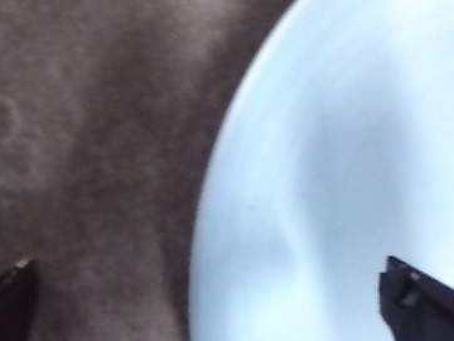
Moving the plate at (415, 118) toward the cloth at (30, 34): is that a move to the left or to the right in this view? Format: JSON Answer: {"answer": "left"}
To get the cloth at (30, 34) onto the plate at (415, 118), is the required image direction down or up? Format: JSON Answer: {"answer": "down"}
